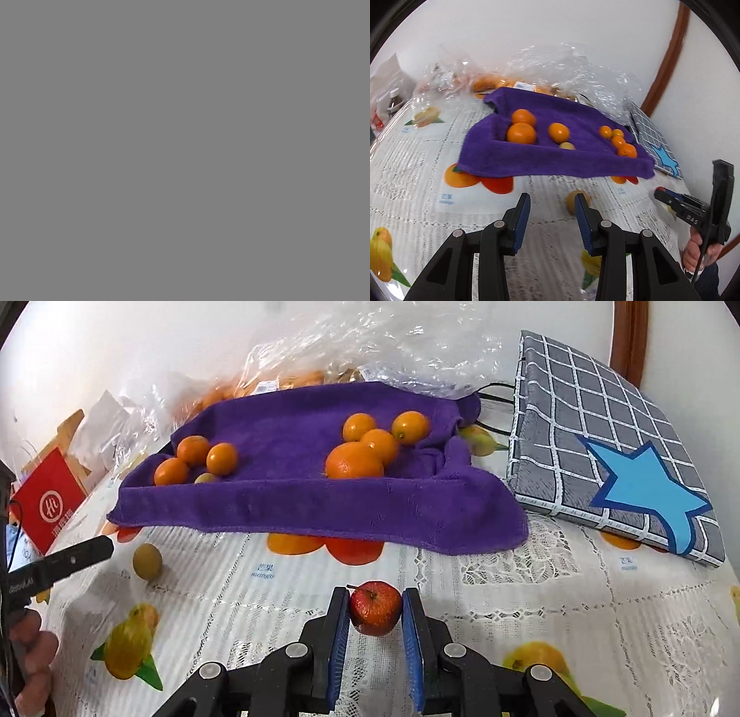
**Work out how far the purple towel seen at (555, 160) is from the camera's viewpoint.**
~0.178 m.

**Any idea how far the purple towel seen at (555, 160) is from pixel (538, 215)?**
~0.071 m.

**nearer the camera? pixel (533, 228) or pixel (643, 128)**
Pixel (533, 228).

